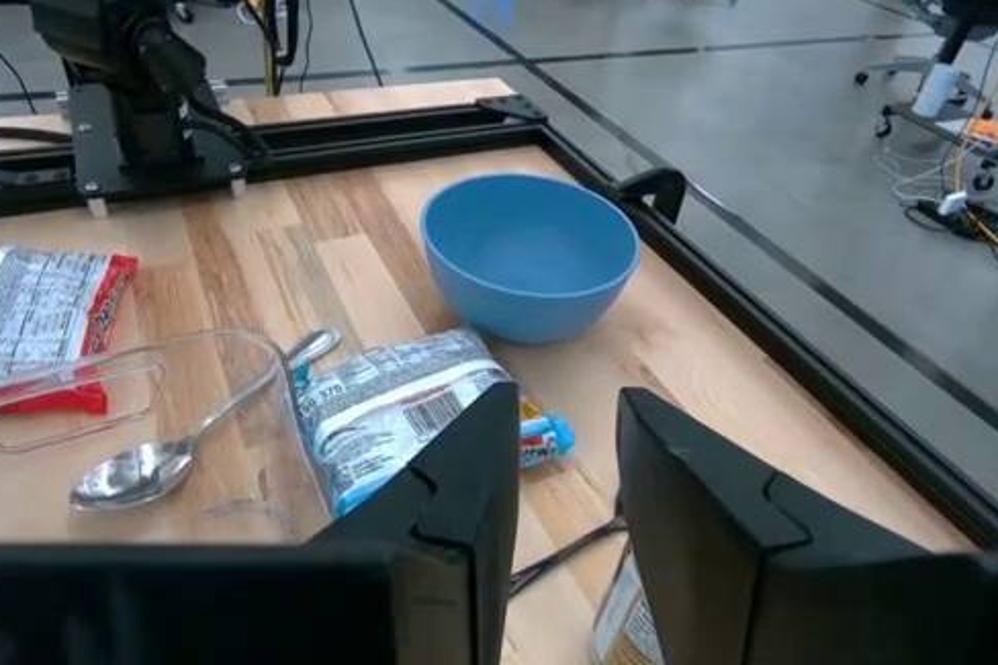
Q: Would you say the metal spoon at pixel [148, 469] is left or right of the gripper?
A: Left
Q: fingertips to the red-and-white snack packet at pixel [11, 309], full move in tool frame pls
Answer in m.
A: Left by 0.301 metres, down by 0.084 metres, forward by 0.261 metres
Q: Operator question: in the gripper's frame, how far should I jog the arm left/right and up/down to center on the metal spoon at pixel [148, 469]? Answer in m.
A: Left by 0.197 metres, down by 0.145 metres
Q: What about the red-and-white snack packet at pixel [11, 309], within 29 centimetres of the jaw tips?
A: No
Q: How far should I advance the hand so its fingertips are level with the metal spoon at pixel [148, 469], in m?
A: Approximately 0.191 metres
